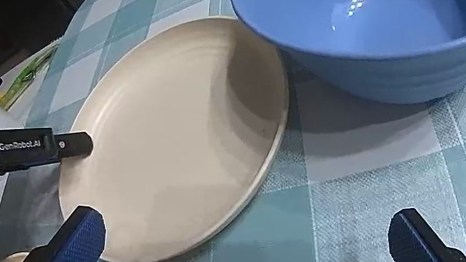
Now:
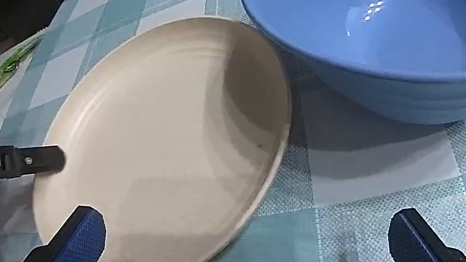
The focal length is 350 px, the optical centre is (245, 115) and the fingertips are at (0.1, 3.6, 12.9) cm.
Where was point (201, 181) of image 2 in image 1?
[207, 167]
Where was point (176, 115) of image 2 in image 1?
[185, 108]
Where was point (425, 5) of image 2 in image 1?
out of view
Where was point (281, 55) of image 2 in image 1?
[277, 49]
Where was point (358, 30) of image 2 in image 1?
[345, 24]
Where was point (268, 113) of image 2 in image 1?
[266, 103]
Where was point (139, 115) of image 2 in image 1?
[151, 110]
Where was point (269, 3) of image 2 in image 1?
[258, 5]
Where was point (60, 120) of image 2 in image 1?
[80, 121]
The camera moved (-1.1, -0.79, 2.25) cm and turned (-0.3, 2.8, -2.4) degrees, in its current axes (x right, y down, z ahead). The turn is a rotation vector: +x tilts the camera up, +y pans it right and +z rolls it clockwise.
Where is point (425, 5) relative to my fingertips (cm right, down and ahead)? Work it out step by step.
Match in image 1: out of view, so can't triangulate
Depth ≈ 19.7 cm
Right of the camera ≈ 11.7 cm
Down from the camera ≈ -7.1 cm
From the fingertips = (right, down, depth) - fingertips = (11.7, -7.1, 19.7) - (0.1, 3.6, 12.9) = (11.6, -10.7, 6.8) cm
If I closed now, would that point be between the fingertips? no
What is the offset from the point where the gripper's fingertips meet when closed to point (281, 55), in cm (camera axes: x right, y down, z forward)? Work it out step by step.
Match in image 1: (277, 49)
Lens distortion: small
With the camera's turn undone = (277, 49) rotated by (0.3, -2.8, 2.4) degrees = (263, 48)
Shift in x = 263 - 281 = -18 px
Pixels from centre = 263 - 245 = 18 px
Depth = (focal length × move right - pixels from centre × move ahead) / shift = (350 × (-1.1) - 18 × 2.25) / (-18) = (-385 - 40.5) / (-18) = -425.5 / (-18) = 23.6 cm
Right of the camera = (x - centre x) × depth / focal length = (281 - 245) × 23.6 / 350 = 2.4 cm
Down from the camera = (y - centre y) × depth / focal length = (55 - 115) × 23.6 / 350 = -4.0 cm
From the fingertips = (right, down, depth) - fingertips = (2.4, -4.0, 23.6) - (0.1, 3.6, 12.9) = (2.3, -7.6, 10.7) cm
If I closed now, would that point be between the fingertips? no
